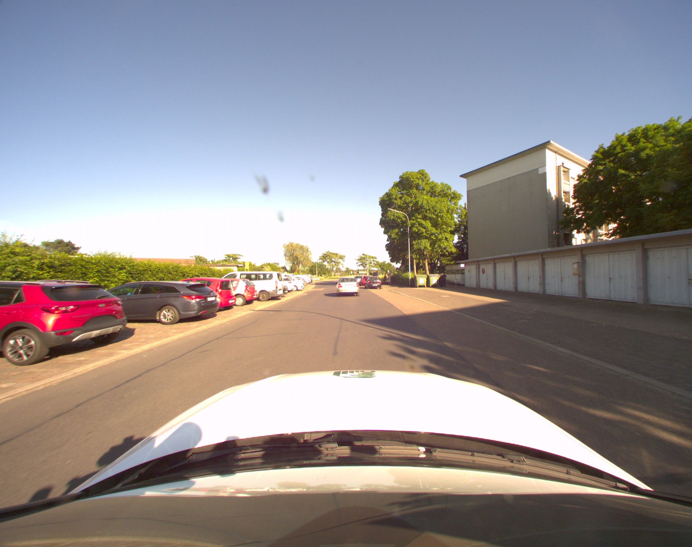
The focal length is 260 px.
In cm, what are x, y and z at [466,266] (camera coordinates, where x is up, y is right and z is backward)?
(55, 1230, -2760)

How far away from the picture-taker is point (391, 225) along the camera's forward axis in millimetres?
33615

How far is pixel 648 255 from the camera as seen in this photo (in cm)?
1074

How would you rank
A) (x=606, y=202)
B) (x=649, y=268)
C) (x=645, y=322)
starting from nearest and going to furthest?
1. (x=645, y=322)
2. (x=649, y=268)
3. (x=606, y=202)

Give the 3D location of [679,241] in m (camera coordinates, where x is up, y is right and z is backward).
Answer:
(1.13, 12.23, -9.65)

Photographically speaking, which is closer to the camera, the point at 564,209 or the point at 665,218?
the point at 665,218

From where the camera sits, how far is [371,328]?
7179mm

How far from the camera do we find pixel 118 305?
609 centimetres

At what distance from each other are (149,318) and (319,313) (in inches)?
230

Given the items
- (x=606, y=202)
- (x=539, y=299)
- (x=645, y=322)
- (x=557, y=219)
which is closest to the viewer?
(x=645, y=322)

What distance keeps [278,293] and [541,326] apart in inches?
572

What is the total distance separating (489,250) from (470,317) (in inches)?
1254

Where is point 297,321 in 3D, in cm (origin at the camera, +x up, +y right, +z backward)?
(-165, -183, -878)

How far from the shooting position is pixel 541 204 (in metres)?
31.2

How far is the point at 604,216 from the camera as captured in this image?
27.2 metres

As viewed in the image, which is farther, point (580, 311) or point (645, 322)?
point (580, 311)

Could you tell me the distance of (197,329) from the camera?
8061 mm

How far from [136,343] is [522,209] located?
39.1m

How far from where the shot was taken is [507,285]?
2072 centimetres

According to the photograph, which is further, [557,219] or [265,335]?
[557,219]

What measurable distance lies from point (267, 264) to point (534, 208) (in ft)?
147

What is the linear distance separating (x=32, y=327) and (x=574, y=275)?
20678 millimetres

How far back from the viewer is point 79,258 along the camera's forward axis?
37.6 feet
